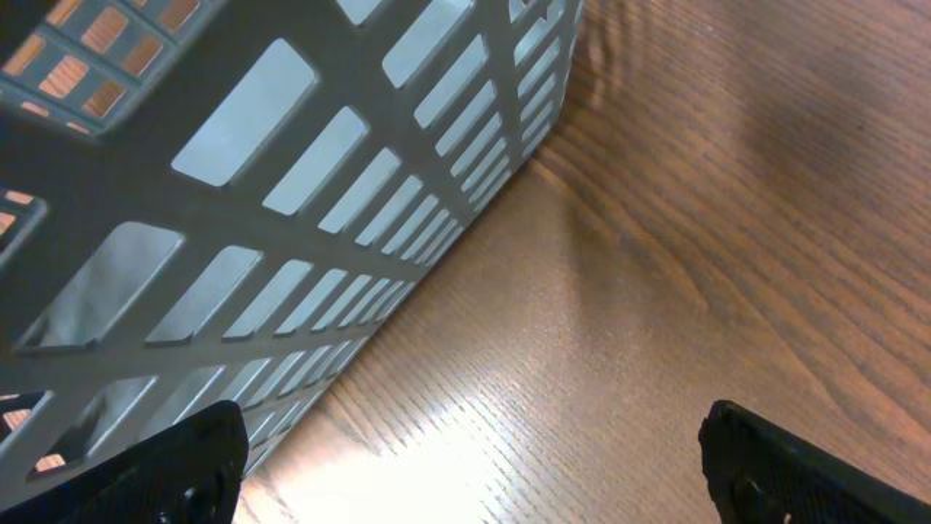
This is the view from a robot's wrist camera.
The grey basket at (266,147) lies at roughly 83 millimeters from the camera.
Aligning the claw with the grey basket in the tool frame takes 35 millimeters to the left and 54 millimeters up.
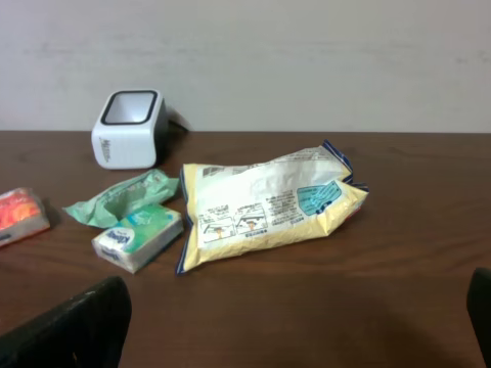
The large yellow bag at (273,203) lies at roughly 332 millimeters from the camera.
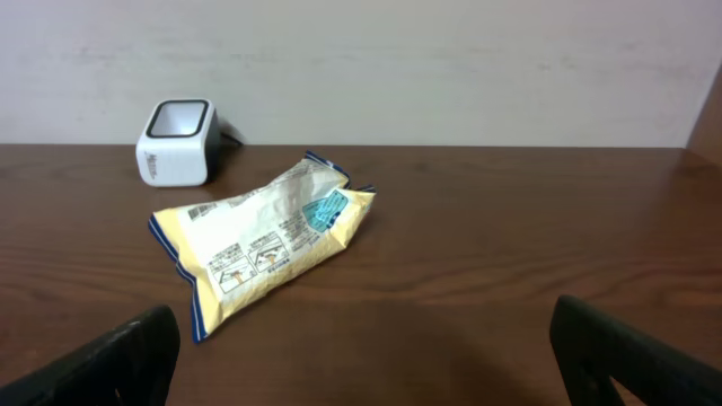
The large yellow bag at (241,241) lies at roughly 317 millimeters from the camera.
